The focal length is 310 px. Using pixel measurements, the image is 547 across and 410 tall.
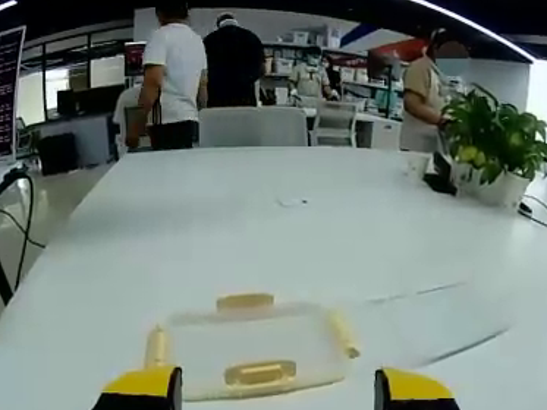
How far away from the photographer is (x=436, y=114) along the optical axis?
1.426 metres

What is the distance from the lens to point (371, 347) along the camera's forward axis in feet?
0.935

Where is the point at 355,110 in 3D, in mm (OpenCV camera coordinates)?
(930, -1093, 3362)

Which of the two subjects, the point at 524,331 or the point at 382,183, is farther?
the point at 382,183

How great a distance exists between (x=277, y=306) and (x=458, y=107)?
0.796 m

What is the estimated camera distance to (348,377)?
0.823ft

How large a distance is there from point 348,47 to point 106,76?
450.4cm

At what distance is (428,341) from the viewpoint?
0.288 m

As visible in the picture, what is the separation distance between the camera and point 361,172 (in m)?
0.928

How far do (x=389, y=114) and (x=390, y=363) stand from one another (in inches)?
179.15

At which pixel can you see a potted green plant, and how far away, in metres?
[494, 141], 0.671 metres

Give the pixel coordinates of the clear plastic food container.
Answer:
(250,347)

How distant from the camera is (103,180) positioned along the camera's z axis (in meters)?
0.778

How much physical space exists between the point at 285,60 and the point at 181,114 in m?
4.414

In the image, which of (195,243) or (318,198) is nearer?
(195,243)

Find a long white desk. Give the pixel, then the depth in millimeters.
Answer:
[257,230], 526 millimeters

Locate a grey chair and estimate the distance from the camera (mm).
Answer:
(252, 125), 1227 mm

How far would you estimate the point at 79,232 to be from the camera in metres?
0.491

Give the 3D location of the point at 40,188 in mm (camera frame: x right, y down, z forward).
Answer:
(-2891, -268, 3058)

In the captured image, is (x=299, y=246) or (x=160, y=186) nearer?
(x=299, y=246)

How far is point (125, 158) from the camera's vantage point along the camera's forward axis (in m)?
1.019
